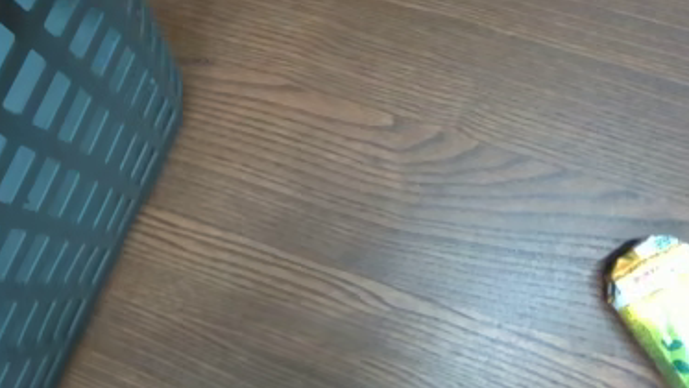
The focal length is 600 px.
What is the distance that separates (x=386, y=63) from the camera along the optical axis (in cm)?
46.6

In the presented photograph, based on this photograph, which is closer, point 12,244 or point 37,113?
point 37,113

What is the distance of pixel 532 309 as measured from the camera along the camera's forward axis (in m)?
0.420

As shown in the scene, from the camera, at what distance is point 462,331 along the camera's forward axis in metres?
0.420

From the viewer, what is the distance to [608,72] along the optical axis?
45.2cm

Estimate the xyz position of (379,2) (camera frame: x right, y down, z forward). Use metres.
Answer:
(0.028, -0.149, 0.478)

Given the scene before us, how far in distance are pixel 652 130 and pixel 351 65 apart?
0.758 feet

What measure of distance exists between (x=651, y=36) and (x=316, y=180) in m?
0.278

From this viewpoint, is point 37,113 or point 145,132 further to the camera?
point 145,132

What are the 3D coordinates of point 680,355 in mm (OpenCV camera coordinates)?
(216, 104, 372)

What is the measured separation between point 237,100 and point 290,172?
0.072 meters

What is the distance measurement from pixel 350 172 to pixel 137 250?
0.552 feet

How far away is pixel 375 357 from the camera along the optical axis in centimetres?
42.1

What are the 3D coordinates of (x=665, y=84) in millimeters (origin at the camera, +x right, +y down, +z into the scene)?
(242, -83, 447)

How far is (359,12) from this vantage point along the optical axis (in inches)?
18.78

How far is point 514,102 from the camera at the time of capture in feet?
1.486

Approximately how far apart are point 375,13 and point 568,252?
23.3 cm

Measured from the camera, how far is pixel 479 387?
0.412 m

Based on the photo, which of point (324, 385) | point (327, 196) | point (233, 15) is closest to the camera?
point (324, 385)

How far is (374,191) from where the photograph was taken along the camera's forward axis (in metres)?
0.446

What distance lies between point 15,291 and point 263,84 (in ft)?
0.775

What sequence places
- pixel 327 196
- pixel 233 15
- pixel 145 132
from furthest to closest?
pixel 233 15
pixel 327 196
pixel 145 132

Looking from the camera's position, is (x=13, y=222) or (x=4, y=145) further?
(x=13, y=222)
